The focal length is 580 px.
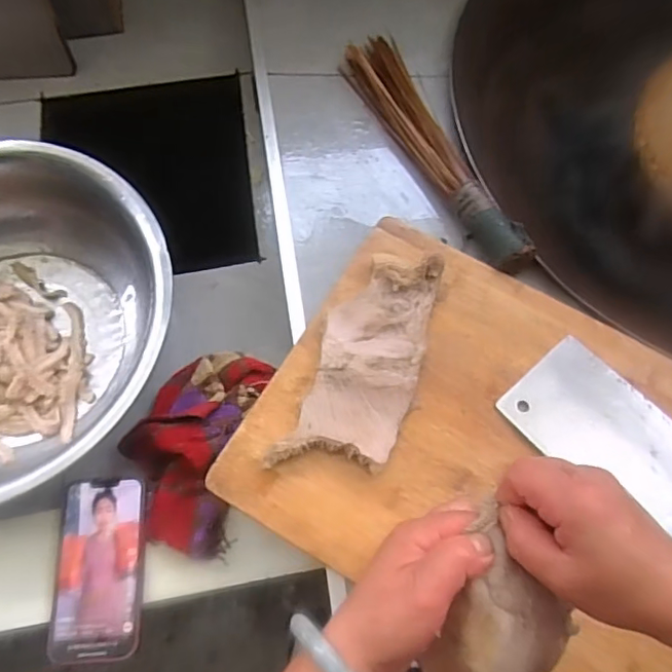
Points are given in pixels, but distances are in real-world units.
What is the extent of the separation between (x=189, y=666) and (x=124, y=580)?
0.734 metres

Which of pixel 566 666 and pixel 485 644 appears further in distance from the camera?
pixel 566 666

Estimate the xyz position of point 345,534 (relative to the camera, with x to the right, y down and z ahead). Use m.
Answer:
(0.008, 0.157, 0.454)

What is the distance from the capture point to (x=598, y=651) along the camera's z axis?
1.415 ft

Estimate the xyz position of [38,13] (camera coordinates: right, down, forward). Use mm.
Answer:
(-356, -386, 689)

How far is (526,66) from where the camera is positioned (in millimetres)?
870

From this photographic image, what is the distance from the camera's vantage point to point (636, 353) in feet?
1.753

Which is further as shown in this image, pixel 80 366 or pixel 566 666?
pixel 80 366

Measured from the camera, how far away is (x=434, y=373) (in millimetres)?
513

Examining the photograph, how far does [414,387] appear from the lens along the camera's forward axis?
0.491 meters

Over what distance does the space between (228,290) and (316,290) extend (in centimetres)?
11.5

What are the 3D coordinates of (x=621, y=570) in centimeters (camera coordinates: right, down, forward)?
(13.6, 11.2, 27.4)

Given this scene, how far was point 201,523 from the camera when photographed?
506mm

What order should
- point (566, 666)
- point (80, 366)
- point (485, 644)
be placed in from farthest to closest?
point (80, 366)
point (566, 666)
point (485, 644)

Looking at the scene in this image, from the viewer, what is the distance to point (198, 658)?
109.9cm

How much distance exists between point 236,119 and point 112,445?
427mm

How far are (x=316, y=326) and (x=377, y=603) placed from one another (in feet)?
0.863

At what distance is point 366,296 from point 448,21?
1.413 feet

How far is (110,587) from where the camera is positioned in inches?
19.50

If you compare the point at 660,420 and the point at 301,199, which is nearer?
the point at 660,420

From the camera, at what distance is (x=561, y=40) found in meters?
0.865

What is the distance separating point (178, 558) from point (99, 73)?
0.628m

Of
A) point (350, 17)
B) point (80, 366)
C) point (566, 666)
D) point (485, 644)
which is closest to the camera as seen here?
point (485, 644)
